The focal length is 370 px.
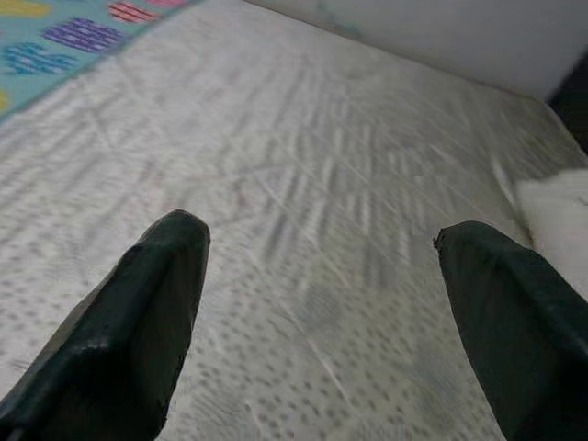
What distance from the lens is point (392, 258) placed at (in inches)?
22.60

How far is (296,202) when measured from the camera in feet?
1.983

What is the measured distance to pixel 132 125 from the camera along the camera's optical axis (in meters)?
0.634

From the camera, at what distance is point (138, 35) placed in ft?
2.830

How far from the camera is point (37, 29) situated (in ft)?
2.525

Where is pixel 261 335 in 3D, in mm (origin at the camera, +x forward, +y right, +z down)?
(431, -40, 135)

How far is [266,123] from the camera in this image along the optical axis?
0.740 meters

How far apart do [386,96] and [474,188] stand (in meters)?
0.359

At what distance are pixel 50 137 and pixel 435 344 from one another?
63.0 cm

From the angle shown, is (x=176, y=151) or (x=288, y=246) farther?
(x=176, y=151)

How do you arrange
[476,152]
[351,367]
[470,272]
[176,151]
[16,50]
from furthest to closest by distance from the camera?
[476,152] > [16,50] > [176,151] > [351,367] > [470,272]

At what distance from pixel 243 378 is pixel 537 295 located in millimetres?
374

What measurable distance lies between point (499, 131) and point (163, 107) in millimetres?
857

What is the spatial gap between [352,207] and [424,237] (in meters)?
0.130

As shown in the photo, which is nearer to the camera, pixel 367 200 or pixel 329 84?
pixel 367 200

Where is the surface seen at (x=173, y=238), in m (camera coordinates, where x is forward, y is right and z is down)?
(0.081, -0.026, 0.004)

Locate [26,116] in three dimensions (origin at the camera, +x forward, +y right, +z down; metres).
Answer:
(0.588, -0.426, -0.162)

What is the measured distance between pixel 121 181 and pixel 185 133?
15.8 cm

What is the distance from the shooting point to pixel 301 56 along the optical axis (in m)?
1.018

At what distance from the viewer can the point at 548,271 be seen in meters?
0.072

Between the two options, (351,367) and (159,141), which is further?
(159,141)

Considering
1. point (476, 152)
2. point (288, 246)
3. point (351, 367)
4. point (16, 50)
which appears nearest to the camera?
point (351, 367)

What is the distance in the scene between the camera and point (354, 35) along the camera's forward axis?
4.089 ft
